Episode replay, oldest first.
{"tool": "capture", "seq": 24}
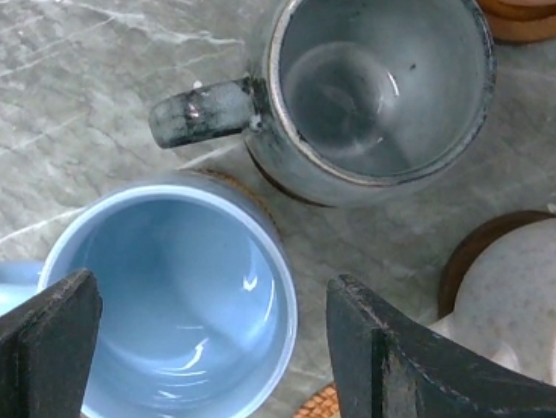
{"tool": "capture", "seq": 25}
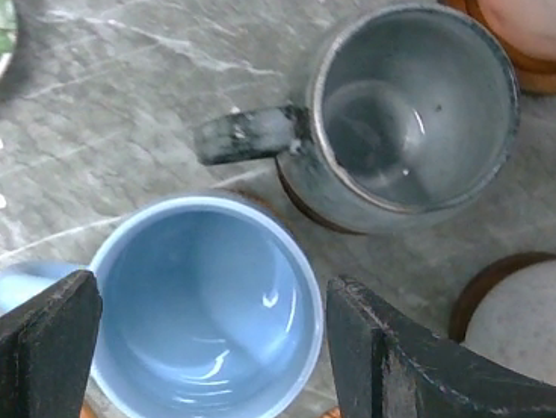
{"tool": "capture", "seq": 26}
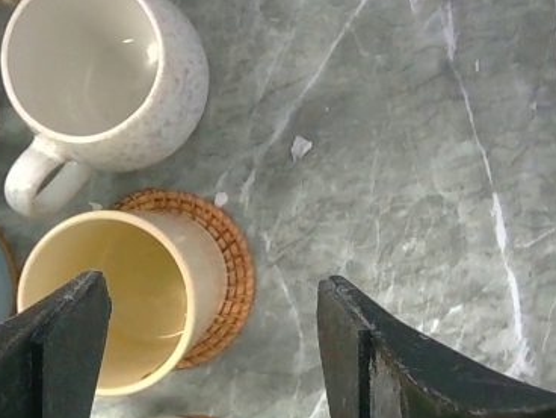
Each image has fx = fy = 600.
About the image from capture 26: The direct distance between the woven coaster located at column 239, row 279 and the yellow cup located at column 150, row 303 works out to fifty-four millimetres.
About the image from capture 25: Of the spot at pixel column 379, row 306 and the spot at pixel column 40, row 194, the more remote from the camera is the spot at pixel column 40, row 194.
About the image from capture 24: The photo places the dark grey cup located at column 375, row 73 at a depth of two hundred eighty-eight millimetres.
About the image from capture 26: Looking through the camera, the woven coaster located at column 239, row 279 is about three hundred forty-seven millimetres away.
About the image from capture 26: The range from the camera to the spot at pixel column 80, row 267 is two hundred ninety-six millimetres.
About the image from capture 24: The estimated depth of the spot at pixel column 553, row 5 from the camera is two hundred ninety-four millimetres.
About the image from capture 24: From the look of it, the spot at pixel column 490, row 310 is two hundred forty-nine millimetres from the camera.
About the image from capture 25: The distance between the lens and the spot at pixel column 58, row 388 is one hundred sixteen millimetres.
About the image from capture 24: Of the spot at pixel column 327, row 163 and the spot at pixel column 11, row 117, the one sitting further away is the spot at pixel column 11, row 117.
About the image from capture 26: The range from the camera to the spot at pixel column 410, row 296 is three hundred forty-five millimetres.
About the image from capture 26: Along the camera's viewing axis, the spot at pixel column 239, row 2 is three hundred forty-nine millimetres out.
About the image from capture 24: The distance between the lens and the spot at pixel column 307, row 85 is two hundred eighty-five millimetres.
